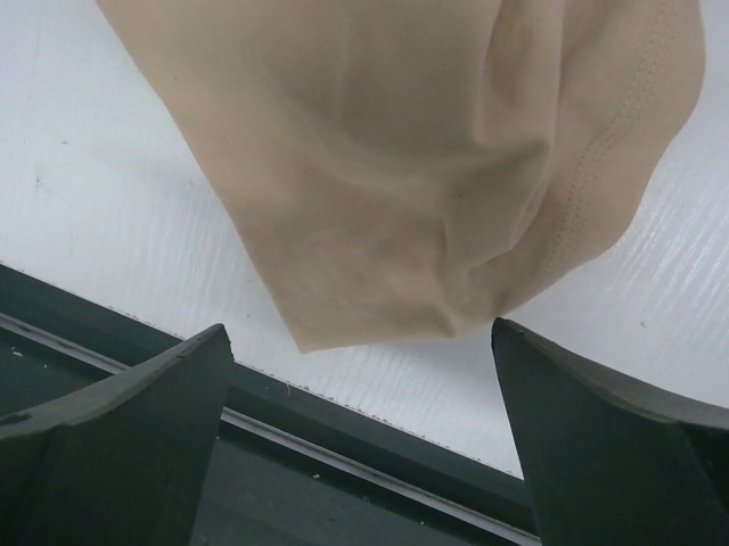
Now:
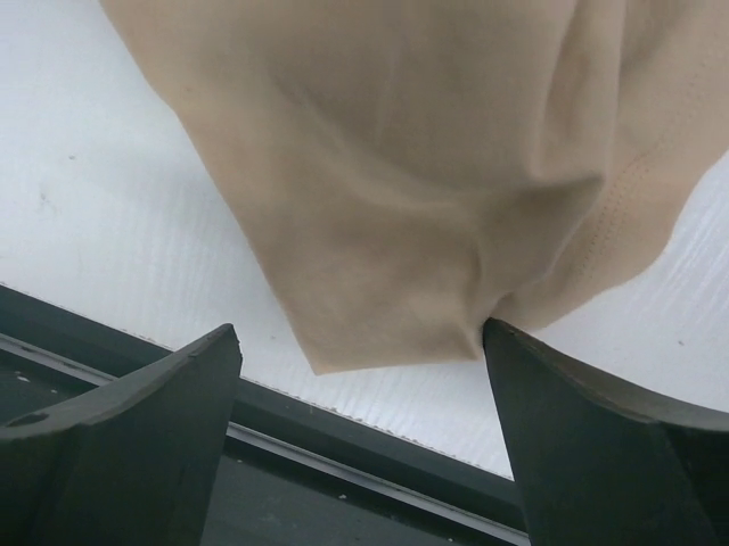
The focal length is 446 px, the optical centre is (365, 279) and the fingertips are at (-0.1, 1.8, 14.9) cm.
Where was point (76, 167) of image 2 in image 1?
[70, 152]
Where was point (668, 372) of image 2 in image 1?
[632, 354]
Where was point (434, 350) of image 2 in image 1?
[413, 328]
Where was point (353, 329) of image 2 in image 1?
[334, 307]
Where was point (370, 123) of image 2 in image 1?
[329, 97]
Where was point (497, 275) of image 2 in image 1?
[462, 248]
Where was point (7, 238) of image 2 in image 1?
[7, 220]
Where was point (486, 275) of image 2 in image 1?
[452, 248]
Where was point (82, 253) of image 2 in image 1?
[75, 233]
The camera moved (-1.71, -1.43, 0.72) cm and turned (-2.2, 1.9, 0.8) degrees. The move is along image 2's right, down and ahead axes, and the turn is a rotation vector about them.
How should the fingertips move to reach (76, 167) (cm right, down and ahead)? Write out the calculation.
Match in image 1: (70, 152)
Lens distortion: small
With the camera's turn undone = (70, 152) rotated by (2.2, -1.9, -0.8) degrees = (43, 134)
Disparity in x = 43 - 76 = -33 px
Pixels from centre = 43 - 365 = -322 px
Depth = (focal length * move right - pixels from centre * move ahead) / disparity = (446 * (-1.71) - (-322) * 0.72) / (-33) = (-762.66 - (-231.84)) / (-33) = -530.82 / (-33) = 16.1 cm
Right of the camera ≈ -10.6 cm
Down from the camera ≈ -4.1 cm
From the fingertips = (right, down, depth) - fingertips = (-10.6, -4.1, 16.1) - (-0.1, 1.8, 14.9) = (-10.5, -5.9, 1.2) cm
Between the fingers? no
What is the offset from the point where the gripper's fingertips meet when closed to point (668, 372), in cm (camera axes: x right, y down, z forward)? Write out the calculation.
Match in image 1: (632, 354)
Lens distortion: small
With the camera's turn undone = (632, 354) rotated by (2.2, -1.9, -0.8) degrees = (612, 332)
Disparity in x = 612 - 668 = -56 px
Pixels from centre = 612 - 365 = 247 px
Depth = (focal length * move right - pixels from centre * move ahead) / disparity = (446 * (-1.71) - 247 * 0.72) / (-56) = (-762.66 - 177.84) / (-56) = -940.5 / (-56) = 16.8 cm
Right of the camera = (x - centre x) * depth / focal length = (668 - 365) * 16.8 / 446 = 11.4 cm
Down from the camera = (y - centre y) * depth / focal length = (372 - 279) * 16.8 / 446 = 3.5 cm
From the fingertips = (right, down, depth) - fingertips = (11.4, 3.5, 16.8) - (-0.1, 1.8, 14.9) = (11.5, 1.7, 1.9) cm
Between the fingers? no
